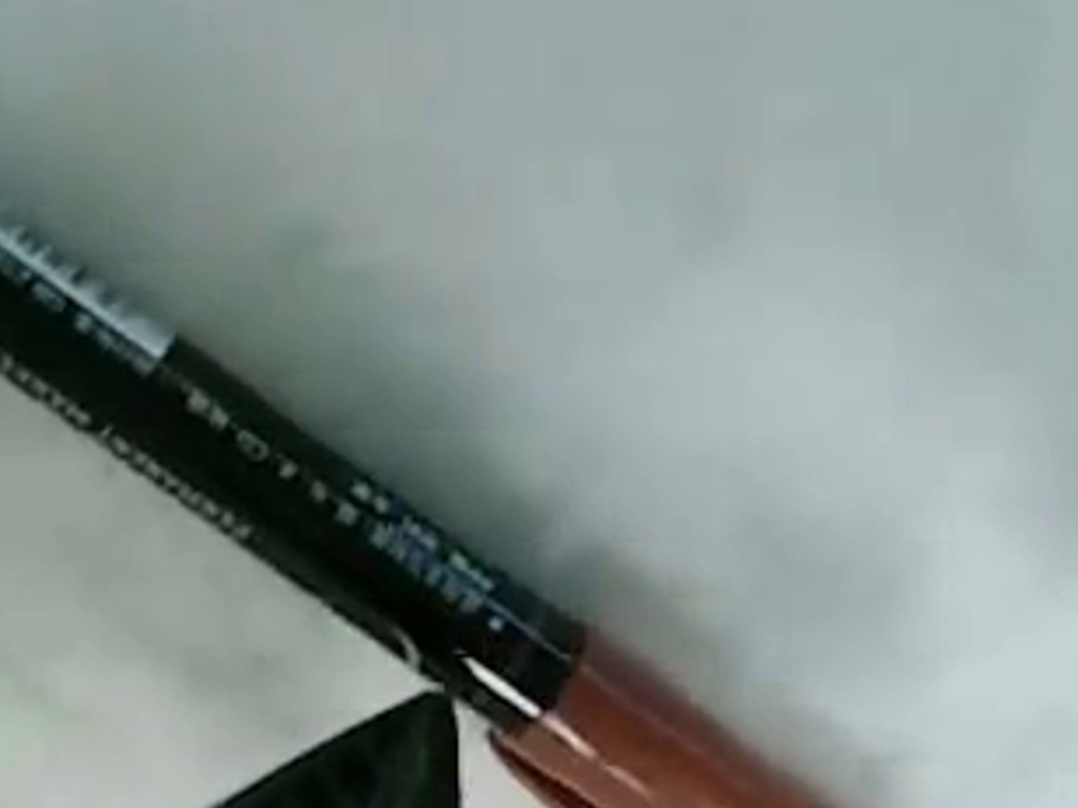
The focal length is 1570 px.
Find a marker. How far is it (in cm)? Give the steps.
Location: (589, 729)
Endpoints: (105, 447), (184, 341)
Size in pixels = √((184 − 105)² + (447 − 341)²) = 132 px
Actual size ≈ 1.2 cm
Distance from the camera = focal length × actual size ÷ size in pixels = 1570 × 1.2 ÷ 132 = 14.3 cm
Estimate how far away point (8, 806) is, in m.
0.170
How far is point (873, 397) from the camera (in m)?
0.156
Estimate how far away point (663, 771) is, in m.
0.158
